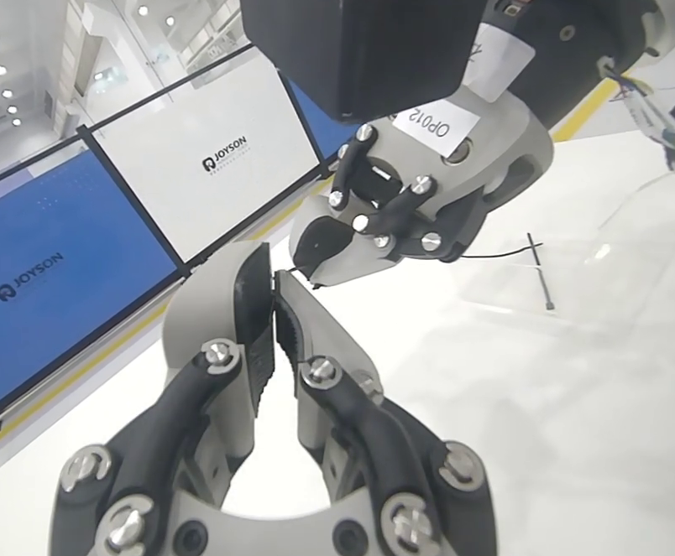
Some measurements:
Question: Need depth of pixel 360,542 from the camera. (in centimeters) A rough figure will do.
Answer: 6 cm.

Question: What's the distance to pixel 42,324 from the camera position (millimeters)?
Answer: 2229 mm.

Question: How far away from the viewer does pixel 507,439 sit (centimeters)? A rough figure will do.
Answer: 24 cm.

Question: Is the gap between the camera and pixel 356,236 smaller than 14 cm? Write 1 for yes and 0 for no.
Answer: 0

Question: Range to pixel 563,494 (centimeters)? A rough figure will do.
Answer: 21 cm.

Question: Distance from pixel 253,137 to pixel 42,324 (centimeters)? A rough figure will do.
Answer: 195 cm.

